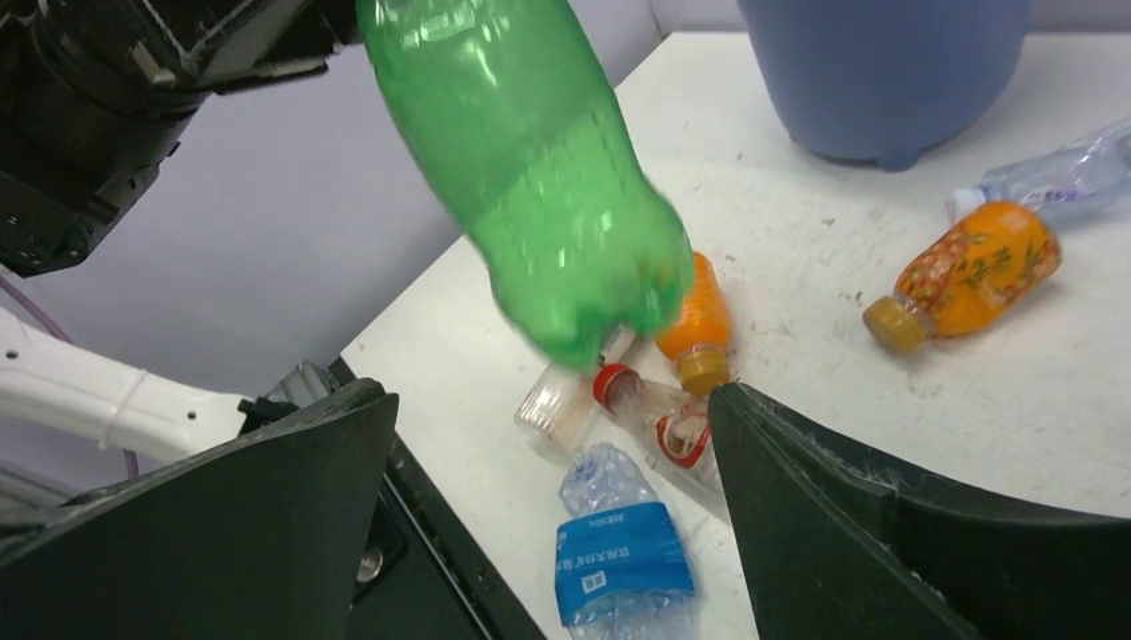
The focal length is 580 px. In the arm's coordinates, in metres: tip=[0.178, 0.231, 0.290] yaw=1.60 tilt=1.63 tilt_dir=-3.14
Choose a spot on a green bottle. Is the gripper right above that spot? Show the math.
Green bottle: pixel (532, 160)
Spot straight below the gripper: below the picture
Offset right in the picture ≈ 0.015 m
Offset up in the picture ≈ 0.044 m
Picture right, in the arm's axes = (cos(yaw), sin(yaw)) = (cos(1.60), sin(1.60)) = (-0.029, 1.000)
Picture up, in the arm's axes = (-sin(yaw), cos(yaw)) = (-1.000, -0.029)
Move = offset right · picture right + offset up · picture up = 0.015 · (-0.029, 1.000) + 0.044 · (-1.000, -0.029) = (-0.044, 0.014) m
Goal = tip + move = (0.178, 0.231) + (-0.044, 0.014) = (0.134, 0.245) m
Distance to move = √((-0.044)² + 0.014²) = 0.046 m
Lined up (within 0.02 m)? 0.046 ≥ 0.02, so no
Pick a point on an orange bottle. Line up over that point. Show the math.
Orange bottle: pixel (966, 272)
Spot straight below the gripper: below the picture
Offset right in the picture ≈ 0.178 m
Offset up in the picture ≈ 0.190 m
Picture right, in the arm's axes = (cos(yaw), sin(yaw)) = (cos(1.60), sin(1.60)) = (-0.029, 1.000)
Picture up, in the arm's axes = (-sin(yaw), cos(yaw)) = (-1.000, -0.029)
Move = offset right · picture right + offset up · picture up = 0.178 · (-0.029, 1.000) + 0.190 · (-1.000, -0.029) = (-0.195, 0.172) m
Goal = tip + move = (0.178, 0.231) + (-0.195, 0.172) = (-0.017, 0.403) m
Distance to move = √((-0.195)² + 0.172²) = 0.260 m
Lined up already (within 0.02 m)? 0.260 ≥ 0.02, so no
